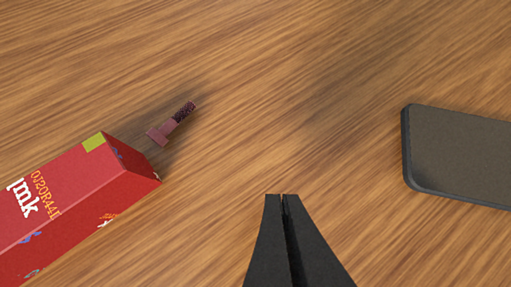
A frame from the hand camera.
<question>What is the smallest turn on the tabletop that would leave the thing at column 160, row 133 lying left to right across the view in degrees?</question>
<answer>51</answer>
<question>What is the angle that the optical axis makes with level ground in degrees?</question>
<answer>70</answer>
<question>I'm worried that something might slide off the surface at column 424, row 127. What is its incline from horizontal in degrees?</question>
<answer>0</answer>
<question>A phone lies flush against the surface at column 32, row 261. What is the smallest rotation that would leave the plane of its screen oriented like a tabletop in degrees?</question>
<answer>90</answer>
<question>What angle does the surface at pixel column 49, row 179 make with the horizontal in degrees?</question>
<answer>0</answer>
